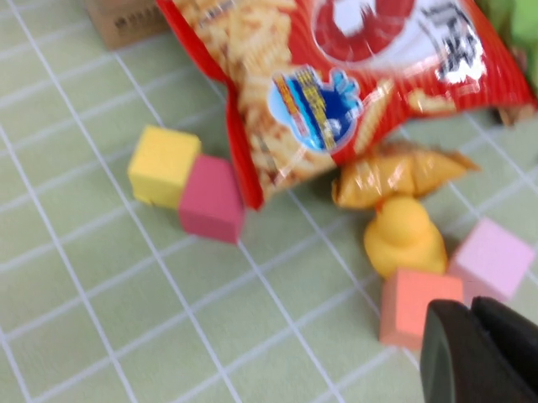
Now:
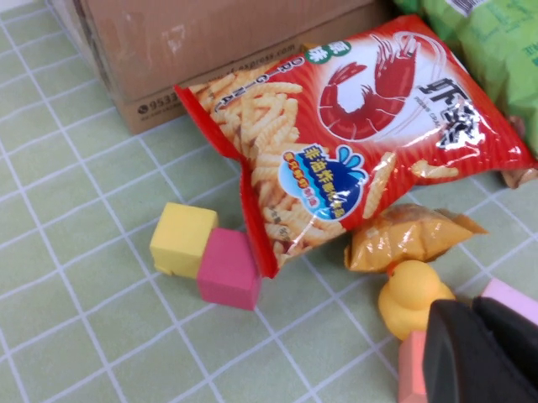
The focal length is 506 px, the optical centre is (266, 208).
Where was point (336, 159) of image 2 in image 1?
[329, 83]
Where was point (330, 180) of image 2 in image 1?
[322, 108]
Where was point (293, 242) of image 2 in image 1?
[280, 172]
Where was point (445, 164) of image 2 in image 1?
[443, 96]
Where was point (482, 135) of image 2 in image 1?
[483, 66]
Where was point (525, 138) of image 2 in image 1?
[527, 72]
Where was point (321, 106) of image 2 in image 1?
[316, 24]
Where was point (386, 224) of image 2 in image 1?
[377, 158]
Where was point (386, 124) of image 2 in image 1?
[384, 48]
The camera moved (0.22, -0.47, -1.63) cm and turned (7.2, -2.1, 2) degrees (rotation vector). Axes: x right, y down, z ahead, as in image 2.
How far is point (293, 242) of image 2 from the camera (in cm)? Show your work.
Same point in image 1: (280, 172)
Lens distortion: small
With the camera's turn undone = (280, 172) rotated by (-7.2, 2.1, -2) degrees = (298, 235)
Disparity in y = 235 - 242 = -7 px, too small to triangulate
Depth by eye ≈ 31.5 cm
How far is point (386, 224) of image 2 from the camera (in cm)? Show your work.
Same point in image 1: (377, 158)
Lens distortion: small
With the camera's turn undone = (377, 158) rotated by (-7.2, 2.1, -2) degrees = (395, 217)
Disparity in x = 395 - 386 = 9 px, too small to triangulate
Depth by eye ≈ 33.2 cm
